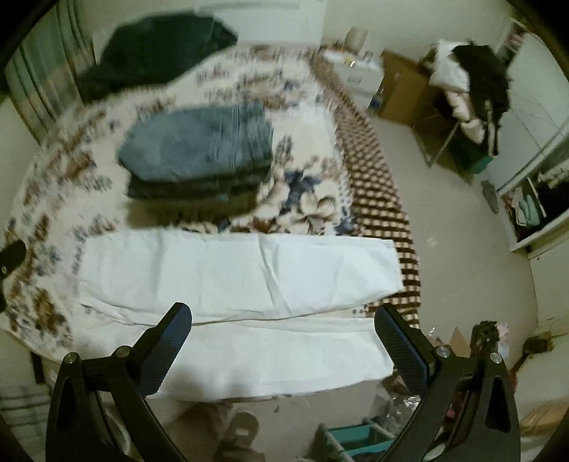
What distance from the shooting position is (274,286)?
0.304 meters

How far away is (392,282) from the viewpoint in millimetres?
329

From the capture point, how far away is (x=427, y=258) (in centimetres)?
90.2

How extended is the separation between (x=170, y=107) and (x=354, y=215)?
19.56 inches

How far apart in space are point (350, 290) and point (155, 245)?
0.301 metres

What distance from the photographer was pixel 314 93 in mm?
507

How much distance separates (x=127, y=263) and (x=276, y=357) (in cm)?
26.7

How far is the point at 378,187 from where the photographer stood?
396 mm

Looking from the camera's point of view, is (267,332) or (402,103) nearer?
(267,332)

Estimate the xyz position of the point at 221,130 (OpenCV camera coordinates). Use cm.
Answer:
(-7.6, -13.9, 24.8)

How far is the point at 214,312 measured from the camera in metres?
0.281

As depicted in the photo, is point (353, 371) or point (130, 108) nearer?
point (353, 371)

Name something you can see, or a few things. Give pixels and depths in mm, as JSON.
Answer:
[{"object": "pants", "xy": [228, 277], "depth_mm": 301}]

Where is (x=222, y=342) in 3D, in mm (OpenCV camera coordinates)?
(-80, 141, 269)

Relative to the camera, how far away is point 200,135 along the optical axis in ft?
0.780

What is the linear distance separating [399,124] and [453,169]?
553 mm

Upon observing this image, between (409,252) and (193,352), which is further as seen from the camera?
(409,252)

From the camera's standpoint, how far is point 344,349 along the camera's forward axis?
28.5cm
